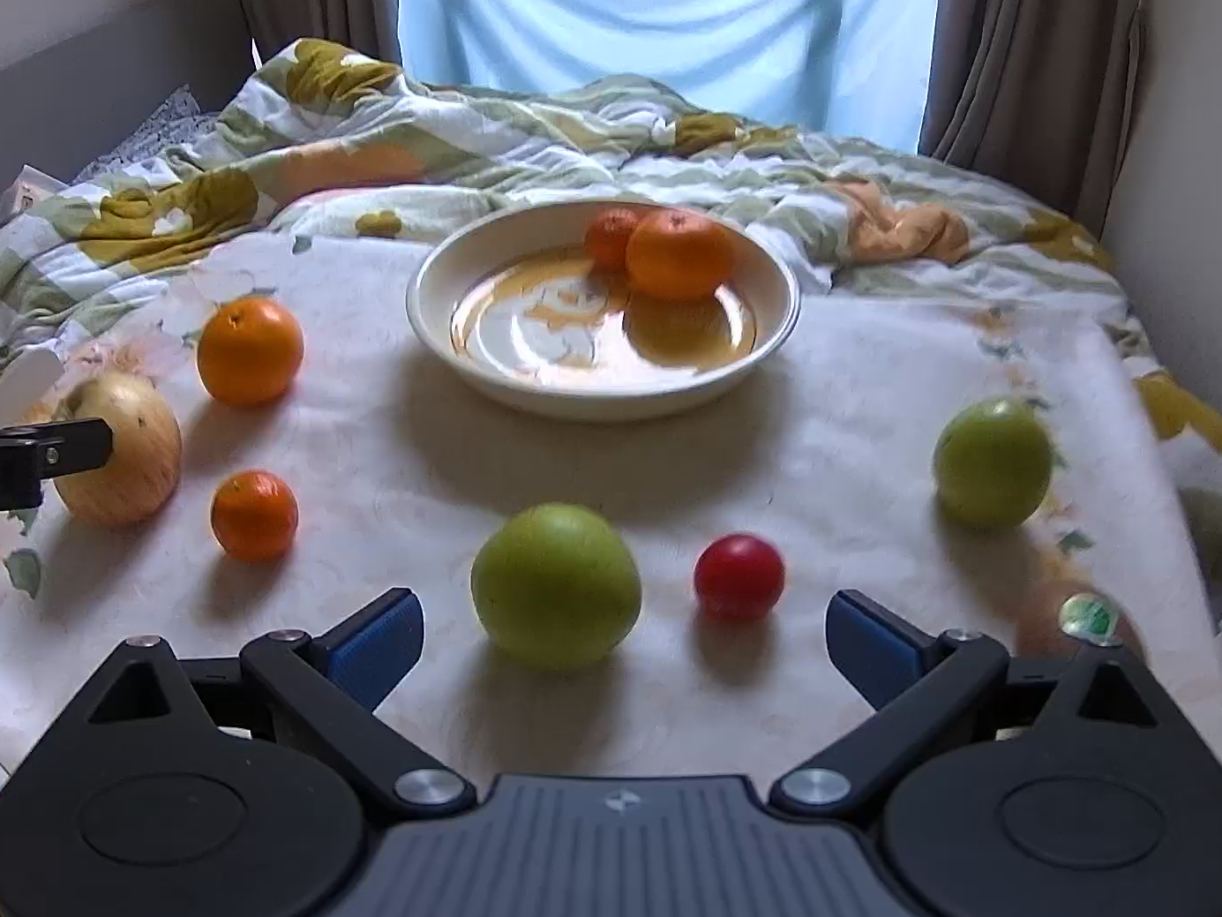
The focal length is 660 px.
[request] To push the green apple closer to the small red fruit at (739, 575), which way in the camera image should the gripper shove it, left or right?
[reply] right
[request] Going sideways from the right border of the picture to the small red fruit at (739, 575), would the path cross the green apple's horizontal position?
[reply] no
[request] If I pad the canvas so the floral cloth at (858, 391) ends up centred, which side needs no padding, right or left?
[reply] left
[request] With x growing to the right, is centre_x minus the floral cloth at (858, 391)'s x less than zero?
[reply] yes
